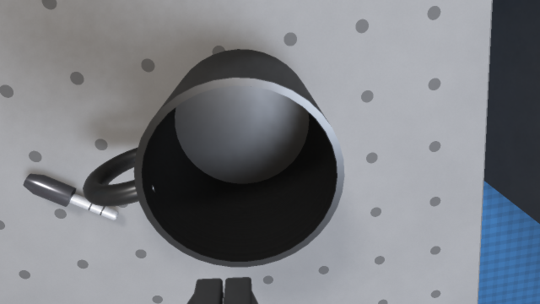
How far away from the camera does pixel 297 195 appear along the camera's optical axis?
0.678 feet

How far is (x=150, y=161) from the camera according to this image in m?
0.170

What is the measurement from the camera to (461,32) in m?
0.223

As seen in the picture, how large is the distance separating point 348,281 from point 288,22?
189 millimetres

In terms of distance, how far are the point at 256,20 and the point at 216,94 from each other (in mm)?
47

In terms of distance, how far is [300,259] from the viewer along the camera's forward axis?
27.7 cm

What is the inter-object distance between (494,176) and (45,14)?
915mm

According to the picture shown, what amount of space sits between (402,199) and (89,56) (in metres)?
0.215

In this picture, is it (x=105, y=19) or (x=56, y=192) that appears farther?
(x=56, y=192)

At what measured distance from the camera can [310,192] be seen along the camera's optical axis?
0.195 metres

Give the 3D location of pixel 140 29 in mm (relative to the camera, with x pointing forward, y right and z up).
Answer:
(212, -71, 67)

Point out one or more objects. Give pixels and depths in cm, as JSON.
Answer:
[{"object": "plug", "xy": [63, 194], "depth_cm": 23.4}, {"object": "mug", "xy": [232, 164], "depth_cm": 24.1}]

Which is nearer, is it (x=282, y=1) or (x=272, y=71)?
(x=272, y=71)

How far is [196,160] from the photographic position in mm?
239

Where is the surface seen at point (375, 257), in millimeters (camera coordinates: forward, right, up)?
(280, 77, -77)

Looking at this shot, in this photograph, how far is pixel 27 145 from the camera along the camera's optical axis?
23.3cm

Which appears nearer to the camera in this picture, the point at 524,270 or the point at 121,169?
the point at 121,169

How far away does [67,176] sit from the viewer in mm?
243
